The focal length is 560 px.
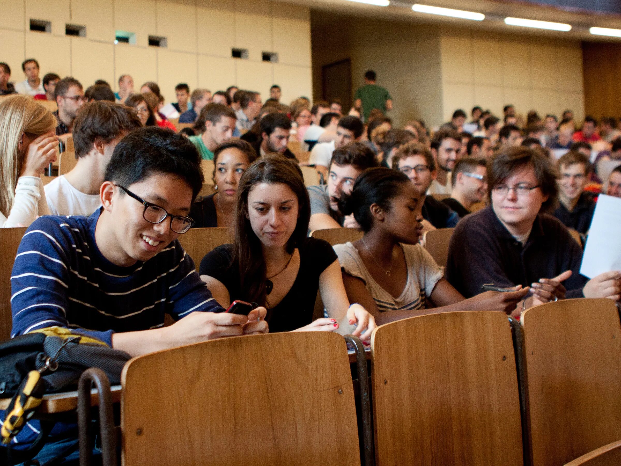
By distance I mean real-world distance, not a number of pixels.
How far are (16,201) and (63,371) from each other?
1.09 metres

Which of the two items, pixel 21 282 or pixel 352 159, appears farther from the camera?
pixel 352 159

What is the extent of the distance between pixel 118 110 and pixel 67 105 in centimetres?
217

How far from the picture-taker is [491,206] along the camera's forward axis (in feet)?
7.98

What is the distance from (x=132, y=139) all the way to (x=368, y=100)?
8579mm

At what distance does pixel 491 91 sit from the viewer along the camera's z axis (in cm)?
1080

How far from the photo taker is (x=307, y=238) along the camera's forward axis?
2.01m

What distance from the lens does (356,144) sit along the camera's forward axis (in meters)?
3.14

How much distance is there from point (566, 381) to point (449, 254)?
95 cm

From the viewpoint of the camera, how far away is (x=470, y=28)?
415 inches

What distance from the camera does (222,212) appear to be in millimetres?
2871

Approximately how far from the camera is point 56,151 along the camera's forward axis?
82.4 inches

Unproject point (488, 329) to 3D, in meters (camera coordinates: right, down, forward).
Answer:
(0.46, 0.25, 1.45)

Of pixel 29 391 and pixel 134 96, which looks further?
pixel 134 96

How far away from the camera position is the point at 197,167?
4.50ft

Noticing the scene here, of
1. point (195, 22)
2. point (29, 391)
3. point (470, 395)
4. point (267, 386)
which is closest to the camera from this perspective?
point (29, 391)

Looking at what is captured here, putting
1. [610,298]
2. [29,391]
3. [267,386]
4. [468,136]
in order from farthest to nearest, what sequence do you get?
[468,136] > [610,298] > [267,386] > [29,391]

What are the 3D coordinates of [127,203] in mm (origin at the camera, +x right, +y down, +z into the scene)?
(-425, -68, 1295)

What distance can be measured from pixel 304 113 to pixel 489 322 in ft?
19.3

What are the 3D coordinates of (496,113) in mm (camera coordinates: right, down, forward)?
(3607, -2325, 10852)

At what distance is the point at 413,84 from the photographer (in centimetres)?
1081

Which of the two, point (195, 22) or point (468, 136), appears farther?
point (195, 22)

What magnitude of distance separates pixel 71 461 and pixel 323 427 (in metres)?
0.64
